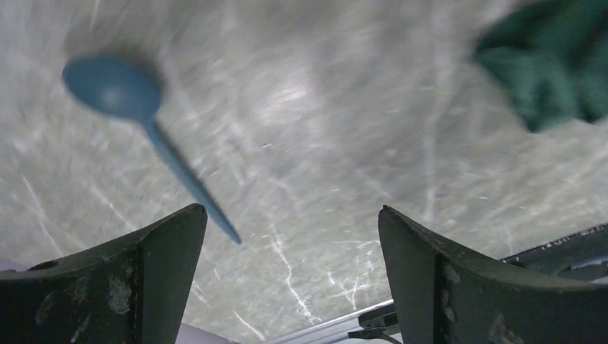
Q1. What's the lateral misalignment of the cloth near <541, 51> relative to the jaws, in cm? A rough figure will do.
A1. 12 to the right

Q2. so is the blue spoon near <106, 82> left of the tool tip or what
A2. yes

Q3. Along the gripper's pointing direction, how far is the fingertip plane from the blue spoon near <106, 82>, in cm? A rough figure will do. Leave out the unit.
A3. 4

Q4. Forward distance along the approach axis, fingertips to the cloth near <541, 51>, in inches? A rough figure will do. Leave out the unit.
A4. 2

